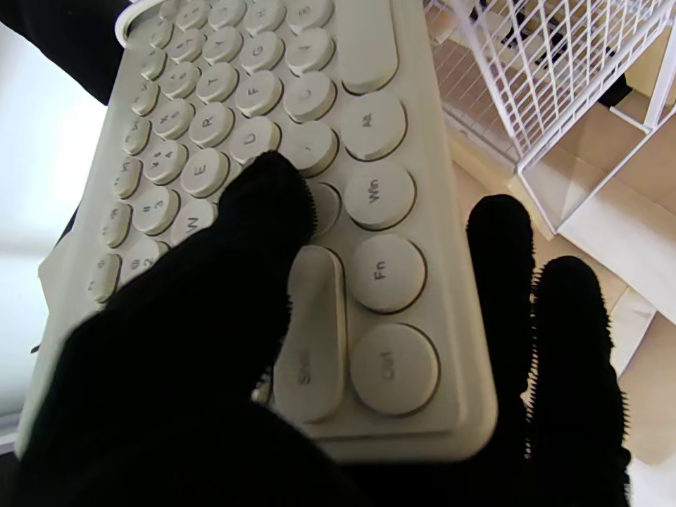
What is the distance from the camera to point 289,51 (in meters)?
0.132

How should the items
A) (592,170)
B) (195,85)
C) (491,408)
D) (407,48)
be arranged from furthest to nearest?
(592,170) → (195,85) → (407,48) → (491,408)

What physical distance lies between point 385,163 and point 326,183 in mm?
18

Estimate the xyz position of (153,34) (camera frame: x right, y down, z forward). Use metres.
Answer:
(-0.086, -0.102, 0.180)

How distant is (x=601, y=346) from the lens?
0.105 meters

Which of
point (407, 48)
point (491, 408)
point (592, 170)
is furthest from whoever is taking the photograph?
point (592, 170)

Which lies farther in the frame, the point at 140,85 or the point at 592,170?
the point at 592,170

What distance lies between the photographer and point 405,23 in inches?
4.55

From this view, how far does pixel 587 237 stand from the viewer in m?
0.401

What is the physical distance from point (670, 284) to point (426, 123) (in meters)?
0.400

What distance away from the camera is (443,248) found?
0.086 m

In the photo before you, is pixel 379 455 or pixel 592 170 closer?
pixel 379 455

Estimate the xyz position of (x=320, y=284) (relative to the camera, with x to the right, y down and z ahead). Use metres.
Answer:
(-0.004, 0.007, 0.094)

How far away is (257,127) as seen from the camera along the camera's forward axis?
0.126 meters

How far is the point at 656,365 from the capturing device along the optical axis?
1.206ft

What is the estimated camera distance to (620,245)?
1.263 feet

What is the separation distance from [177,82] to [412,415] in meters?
0.152

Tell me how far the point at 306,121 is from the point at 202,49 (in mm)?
74

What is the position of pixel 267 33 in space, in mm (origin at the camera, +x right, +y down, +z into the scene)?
(-26, -81, 141)

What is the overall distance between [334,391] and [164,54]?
16.3 centimetres

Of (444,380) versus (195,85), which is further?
(195,85)

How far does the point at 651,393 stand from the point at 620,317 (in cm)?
7.4

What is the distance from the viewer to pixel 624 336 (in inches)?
15.18
